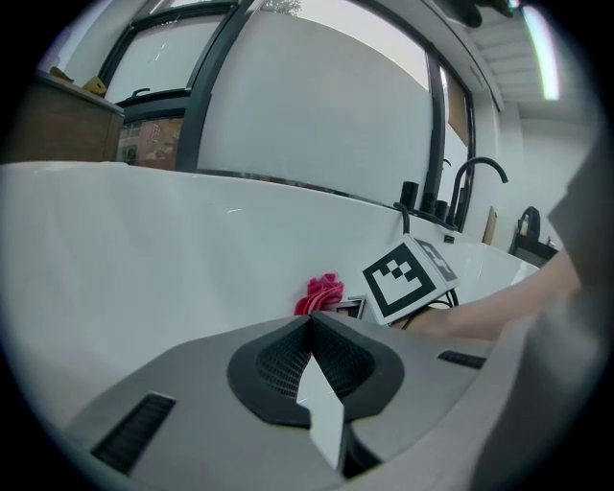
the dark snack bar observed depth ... Not found.
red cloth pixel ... [320, 292]
